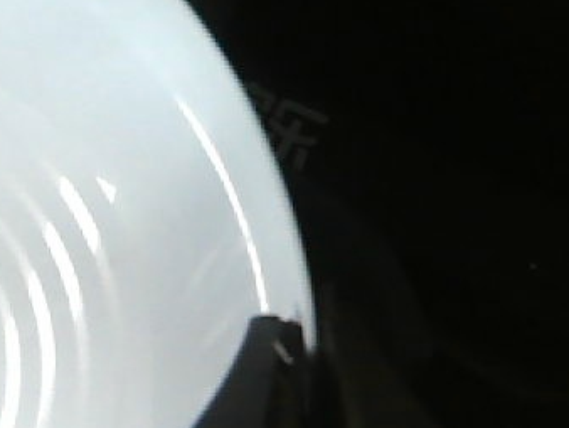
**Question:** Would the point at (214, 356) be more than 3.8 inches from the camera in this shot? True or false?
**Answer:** true

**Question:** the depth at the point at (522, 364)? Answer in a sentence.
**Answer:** The range from the camera to the point at (522, 364) is 6.8 inches.

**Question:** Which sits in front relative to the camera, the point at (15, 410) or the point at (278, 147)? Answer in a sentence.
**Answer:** Between the point at (278, 147) and the point at (15, 410), the nearer to the camera turns out to be the point at (15, 410).

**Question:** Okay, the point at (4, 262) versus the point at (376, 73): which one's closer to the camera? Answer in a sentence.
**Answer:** Comparing the point at (4, 262) with the point at (376, 73), the nearer to the camera is the point at (4, 262).

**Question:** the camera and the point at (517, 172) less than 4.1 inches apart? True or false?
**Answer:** false

